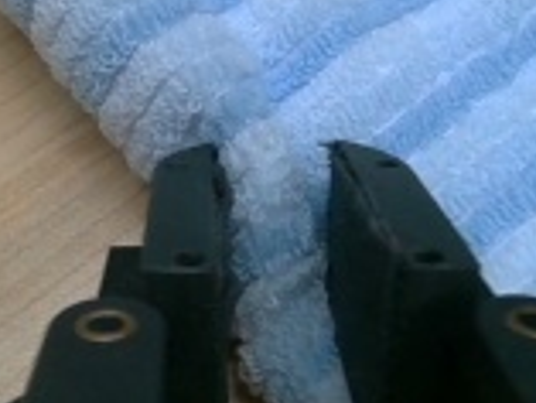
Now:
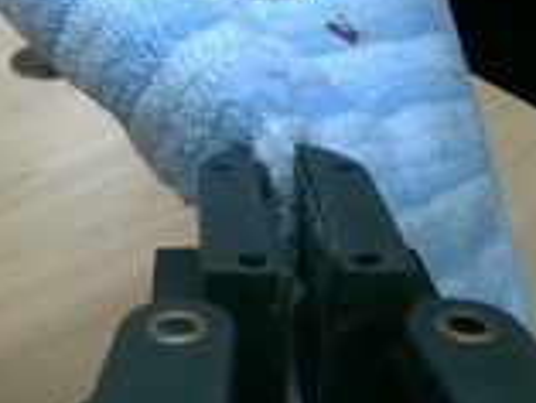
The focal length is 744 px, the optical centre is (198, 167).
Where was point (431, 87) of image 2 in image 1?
moved
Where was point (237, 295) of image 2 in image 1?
on the gripper
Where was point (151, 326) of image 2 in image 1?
on the gripper
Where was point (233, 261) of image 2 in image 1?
on the gripper
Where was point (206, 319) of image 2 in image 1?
on the gripper
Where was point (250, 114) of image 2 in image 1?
moved
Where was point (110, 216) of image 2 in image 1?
out of view
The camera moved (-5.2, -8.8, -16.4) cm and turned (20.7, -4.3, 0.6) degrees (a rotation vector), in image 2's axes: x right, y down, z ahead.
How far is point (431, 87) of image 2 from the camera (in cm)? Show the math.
In image 1: it moved, so can't triangulate
Estimated depth ≈ 17.0 cm
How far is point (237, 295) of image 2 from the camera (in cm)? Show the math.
In image 1: it moves with the camera, so can't triangulate
Estimated depth ≈ 7.9 cm
